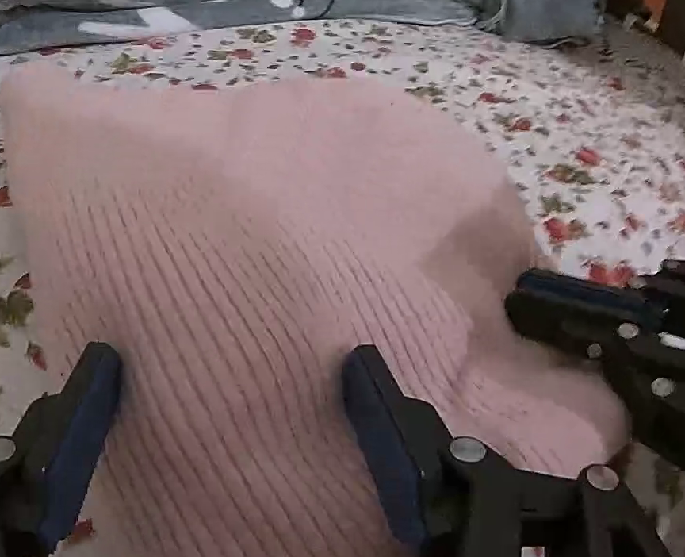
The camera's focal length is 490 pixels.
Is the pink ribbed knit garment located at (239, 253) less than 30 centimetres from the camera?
Yes
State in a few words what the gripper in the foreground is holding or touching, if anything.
A ribbed knit fabric item
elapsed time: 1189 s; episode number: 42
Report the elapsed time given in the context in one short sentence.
The elapsed time is 1189 s.
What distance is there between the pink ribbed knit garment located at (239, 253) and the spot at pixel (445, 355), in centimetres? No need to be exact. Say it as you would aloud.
Seven centimetres
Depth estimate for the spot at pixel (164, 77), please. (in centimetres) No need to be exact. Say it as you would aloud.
Thirty-two centimetres
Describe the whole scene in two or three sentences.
A pink ribbed knit item lies spread out on a white fabric surface printed with red flowers and green leaves. Black gripper fingers with dark blue pads reach in from the bottom and right edges. Bluish-grey fabric lies along the top of the view.
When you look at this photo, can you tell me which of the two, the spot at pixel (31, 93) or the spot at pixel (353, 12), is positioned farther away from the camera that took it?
The spot at pixel (353, 12)
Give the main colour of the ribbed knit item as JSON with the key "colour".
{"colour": "pink"}
